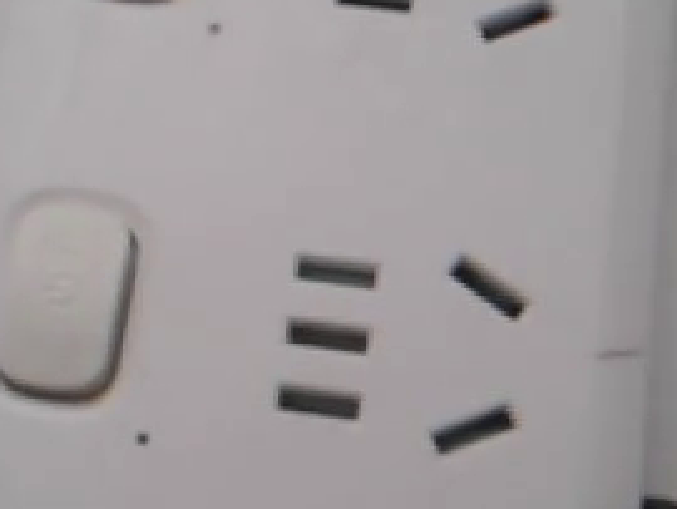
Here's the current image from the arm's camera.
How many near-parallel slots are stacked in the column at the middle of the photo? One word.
Three

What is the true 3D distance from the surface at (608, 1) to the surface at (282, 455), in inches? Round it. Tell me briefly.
Approximately 2 in.

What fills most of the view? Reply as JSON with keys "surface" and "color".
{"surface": "smooth panel with socket slots", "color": "white"}

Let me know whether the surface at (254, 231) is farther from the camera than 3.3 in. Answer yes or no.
yes

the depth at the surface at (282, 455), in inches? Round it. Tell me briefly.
4 in or so.

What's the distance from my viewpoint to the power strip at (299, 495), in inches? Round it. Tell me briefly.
Somewhere near 4 in.

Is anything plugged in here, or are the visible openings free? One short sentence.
The visible openings are free, with nothing plugged in.

